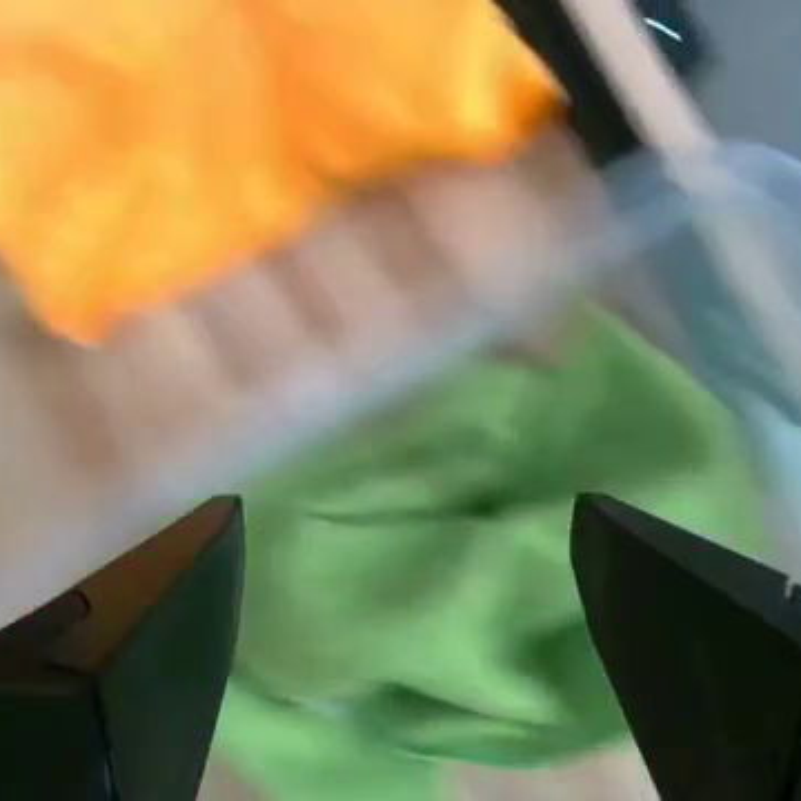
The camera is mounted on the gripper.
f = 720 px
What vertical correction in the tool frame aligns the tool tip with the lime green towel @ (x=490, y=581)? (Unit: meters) 0.084 m down
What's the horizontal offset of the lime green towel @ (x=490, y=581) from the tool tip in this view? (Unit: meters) 0.036 m right
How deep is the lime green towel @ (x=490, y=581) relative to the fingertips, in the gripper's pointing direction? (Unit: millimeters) 108 mm
